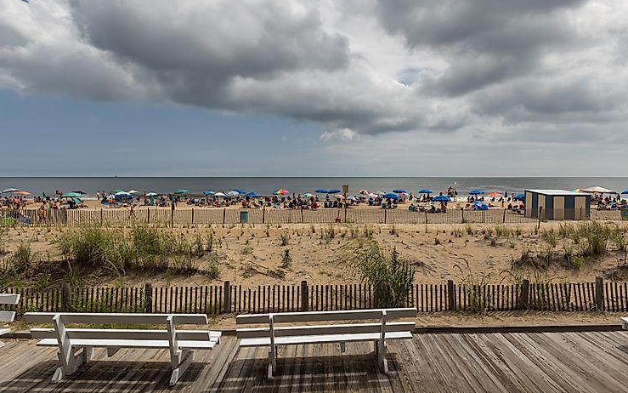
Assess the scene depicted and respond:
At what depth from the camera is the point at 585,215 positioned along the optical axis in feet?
90.6

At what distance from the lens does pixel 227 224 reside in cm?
2399

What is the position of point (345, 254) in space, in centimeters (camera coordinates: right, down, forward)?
(119, 218, 1477)

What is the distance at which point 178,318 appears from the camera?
4.92 m

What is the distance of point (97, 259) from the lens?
12.6 meters

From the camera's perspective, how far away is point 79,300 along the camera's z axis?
9.02m

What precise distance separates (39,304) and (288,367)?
7.38 m

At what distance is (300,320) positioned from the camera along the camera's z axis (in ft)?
16.0

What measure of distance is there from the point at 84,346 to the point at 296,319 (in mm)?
2774

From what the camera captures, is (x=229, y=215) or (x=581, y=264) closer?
(x=581, y=264)

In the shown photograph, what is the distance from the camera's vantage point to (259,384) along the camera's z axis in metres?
4.88

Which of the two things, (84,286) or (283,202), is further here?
(283,202)

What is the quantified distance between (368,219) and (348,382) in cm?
2415

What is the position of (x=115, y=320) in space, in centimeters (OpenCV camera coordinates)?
(-238, 148, 484)

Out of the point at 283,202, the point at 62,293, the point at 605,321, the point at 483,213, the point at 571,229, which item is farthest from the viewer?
the point at 283,202

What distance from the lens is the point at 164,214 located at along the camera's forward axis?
1187 inches

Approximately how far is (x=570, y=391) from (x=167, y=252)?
11645 mm

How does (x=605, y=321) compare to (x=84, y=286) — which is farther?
(x=84, y=286)

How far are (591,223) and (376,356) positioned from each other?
1812cm

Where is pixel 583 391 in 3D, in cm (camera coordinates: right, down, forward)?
(321, 232, 461)

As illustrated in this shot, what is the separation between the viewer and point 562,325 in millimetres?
6684

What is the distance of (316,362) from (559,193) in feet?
102

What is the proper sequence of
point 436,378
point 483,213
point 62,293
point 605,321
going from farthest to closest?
point 483,213 → point 62,293 → point 605,321 → point 436,378
